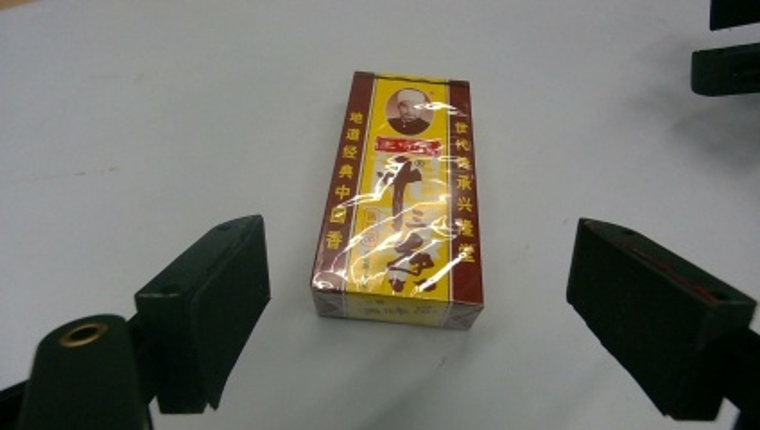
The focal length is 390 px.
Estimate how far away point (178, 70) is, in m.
0.225
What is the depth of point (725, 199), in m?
0.187
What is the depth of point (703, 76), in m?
0.195
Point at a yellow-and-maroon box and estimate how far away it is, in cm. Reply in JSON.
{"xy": [397, 273], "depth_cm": 13.2}
